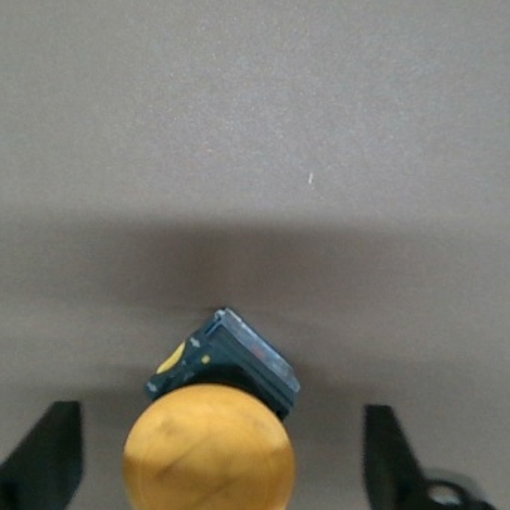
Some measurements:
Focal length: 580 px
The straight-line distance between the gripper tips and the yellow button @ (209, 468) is 38 mm.
